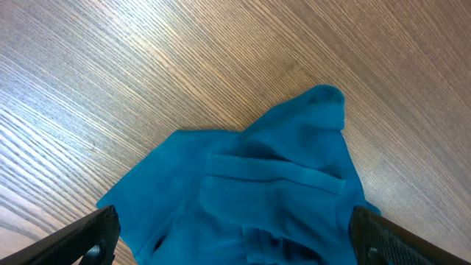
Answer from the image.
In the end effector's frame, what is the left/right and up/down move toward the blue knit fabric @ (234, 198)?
1 mm to the left / 88 mm down.

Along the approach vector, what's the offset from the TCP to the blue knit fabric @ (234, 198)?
Roughly 112 mm.

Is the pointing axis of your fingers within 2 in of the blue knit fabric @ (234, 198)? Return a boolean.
False

